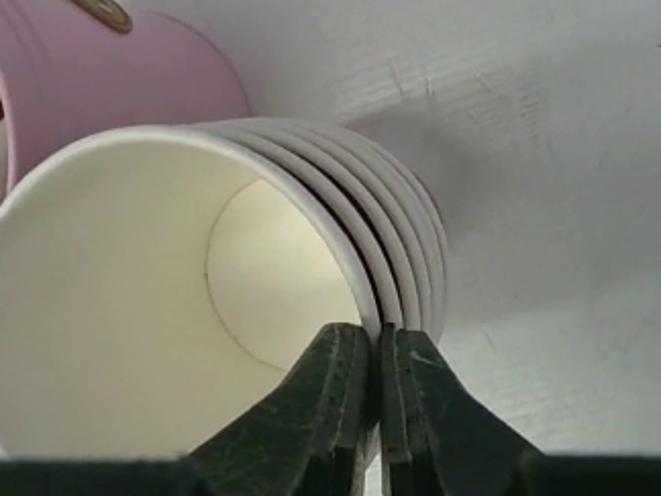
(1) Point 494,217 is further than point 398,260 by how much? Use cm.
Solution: approximately 13.6 centimetres
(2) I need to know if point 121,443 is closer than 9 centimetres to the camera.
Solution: no
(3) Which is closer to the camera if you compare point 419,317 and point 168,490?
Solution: point 168,490
